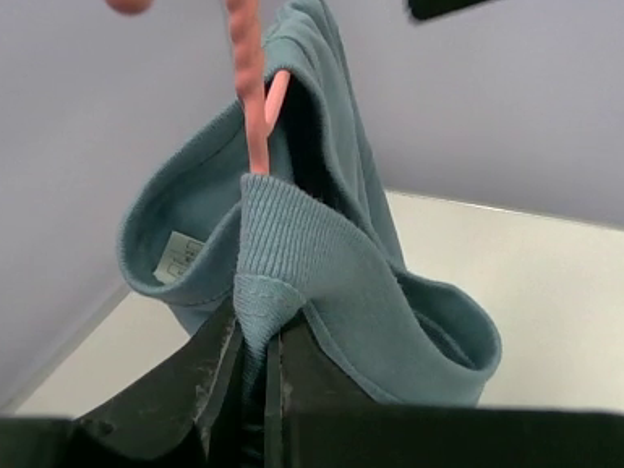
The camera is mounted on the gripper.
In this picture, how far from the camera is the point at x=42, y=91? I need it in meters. 0.61
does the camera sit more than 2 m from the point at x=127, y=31 No
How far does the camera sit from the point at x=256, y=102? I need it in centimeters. 12
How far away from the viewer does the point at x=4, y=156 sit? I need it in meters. 0.59
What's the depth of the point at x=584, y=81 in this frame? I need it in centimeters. 69
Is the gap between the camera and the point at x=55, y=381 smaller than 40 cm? No
